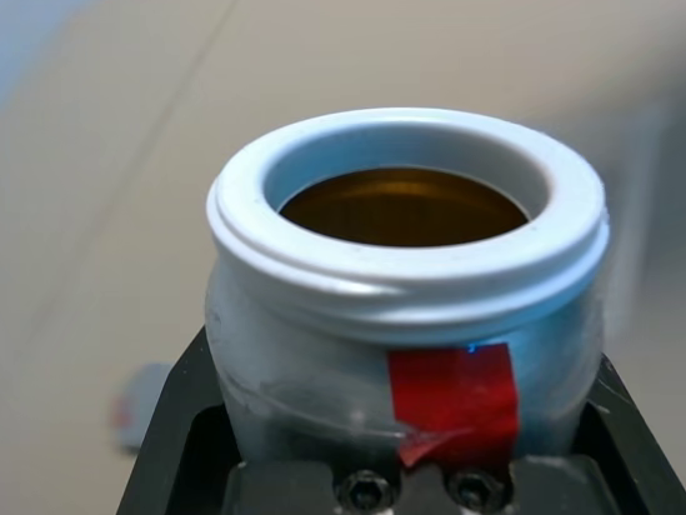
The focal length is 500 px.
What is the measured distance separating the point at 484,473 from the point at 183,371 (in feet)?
0.18

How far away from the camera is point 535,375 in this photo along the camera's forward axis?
0.213 ft

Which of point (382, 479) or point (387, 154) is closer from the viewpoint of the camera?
point (382, 479)

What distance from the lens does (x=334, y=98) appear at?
365 mm

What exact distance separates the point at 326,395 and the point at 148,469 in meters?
0.03

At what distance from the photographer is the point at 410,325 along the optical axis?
0.06m

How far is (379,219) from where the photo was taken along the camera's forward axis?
97 millimetres

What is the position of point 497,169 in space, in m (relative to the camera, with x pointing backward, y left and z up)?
(-0.087, -0.027, 0.016)

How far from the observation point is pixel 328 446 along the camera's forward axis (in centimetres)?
6.7

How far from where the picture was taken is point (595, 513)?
2.26 inches

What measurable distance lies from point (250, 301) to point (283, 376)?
0.01 meters

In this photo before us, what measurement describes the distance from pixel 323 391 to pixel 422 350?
0.58 inches

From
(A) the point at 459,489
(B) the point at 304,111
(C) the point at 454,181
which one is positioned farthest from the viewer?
(B) the point at 304,111

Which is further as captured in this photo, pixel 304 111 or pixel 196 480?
pixel 304 111

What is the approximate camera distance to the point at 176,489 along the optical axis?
0.228 ft

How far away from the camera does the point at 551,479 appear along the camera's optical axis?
0.201ft

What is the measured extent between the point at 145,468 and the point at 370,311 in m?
0.04

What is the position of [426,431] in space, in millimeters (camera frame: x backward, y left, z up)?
(-63, -11, -22)

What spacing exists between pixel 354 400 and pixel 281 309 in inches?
0.60

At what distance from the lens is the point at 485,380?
6.3 cm

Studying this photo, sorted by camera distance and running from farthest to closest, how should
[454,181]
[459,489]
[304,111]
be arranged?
[304,111] > [454,181] > [459,489]

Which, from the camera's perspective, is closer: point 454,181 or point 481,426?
point 481,426

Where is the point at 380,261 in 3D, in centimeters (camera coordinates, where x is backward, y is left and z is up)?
(-6.1, -0.5, -0.1)
